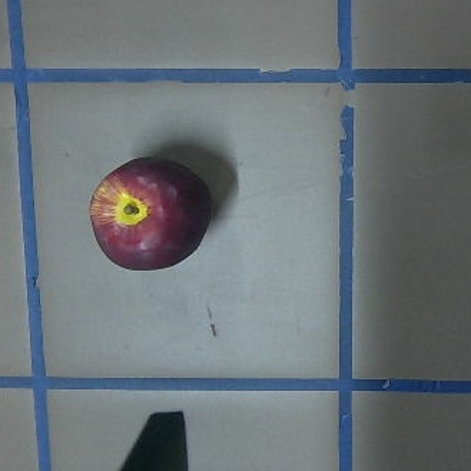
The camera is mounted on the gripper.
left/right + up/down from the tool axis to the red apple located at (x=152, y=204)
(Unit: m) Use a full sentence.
To center the red apple located at (x=152, y=204) on the tool axis, the gripper moves 0.130 meters left and 0.015 meters up.
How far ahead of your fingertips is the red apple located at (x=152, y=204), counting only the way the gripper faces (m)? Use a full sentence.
Along the gripper's pointing direction, the red apple located at (x=152, y=204) lies ahead of the fingertips by 0.266 meters.
